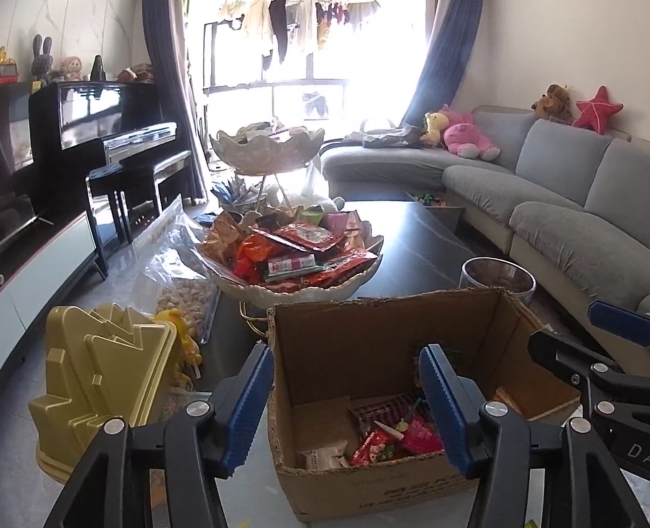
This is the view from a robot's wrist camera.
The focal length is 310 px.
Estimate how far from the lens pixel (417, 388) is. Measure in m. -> 0.332 m
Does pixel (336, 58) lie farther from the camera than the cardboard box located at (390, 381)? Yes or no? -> yes
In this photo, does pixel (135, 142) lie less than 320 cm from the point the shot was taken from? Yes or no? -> yes
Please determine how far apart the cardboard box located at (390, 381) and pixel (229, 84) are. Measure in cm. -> 410.5 cm
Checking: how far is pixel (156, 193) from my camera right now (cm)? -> 162.6 cm
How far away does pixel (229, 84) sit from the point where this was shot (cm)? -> 332.7 cm
